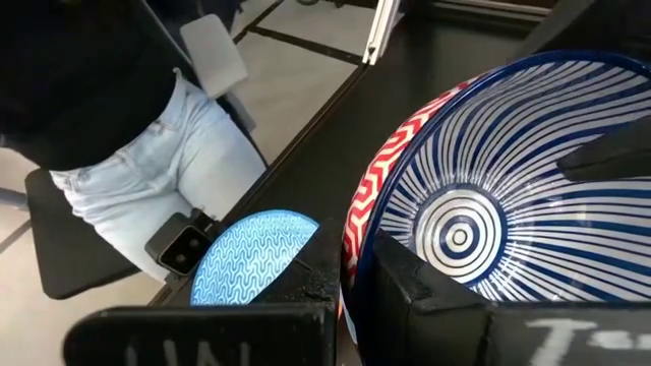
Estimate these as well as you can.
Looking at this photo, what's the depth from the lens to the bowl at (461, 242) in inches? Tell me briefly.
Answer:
The bowl at (461, 242) is at a depth of 5.4 inches.
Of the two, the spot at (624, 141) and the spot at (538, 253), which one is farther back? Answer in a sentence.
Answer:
In terms of distance to the camera, between the spot at (624, 141) and the spot at (538, 253) the larger belongs to the spot at (538, 253).
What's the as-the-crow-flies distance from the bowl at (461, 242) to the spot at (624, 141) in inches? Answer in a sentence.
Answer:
The actual distance between the bowl at (461, 242) and the spot at (624, 141) is close to 2.6 inches.
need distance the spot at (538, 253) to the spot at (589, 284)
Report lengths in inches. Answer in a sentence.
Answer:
The distance of the spot at (538, 253) from the spot at (589, 284) is about 0.8 inches.
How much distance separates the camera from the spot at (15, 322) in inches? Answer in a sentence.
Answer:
Along the camera's viewing axis, the spot at (15, 322) is 55.6 inches out.
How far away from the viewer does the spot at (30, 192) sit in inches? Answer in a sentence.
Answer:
Measured from the camera, the spot at (30, 192) is 31.4 inches away.
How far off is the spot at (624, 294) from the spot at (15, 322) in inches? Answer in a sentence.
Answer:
The distance from the spot at (15, 322) to the spot at (624, 294) is 79.0 inches.
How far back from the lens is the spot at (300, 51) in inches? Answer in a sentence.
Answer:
Measured from the camera, the spot at (300, 51) is 72.5 inches away.
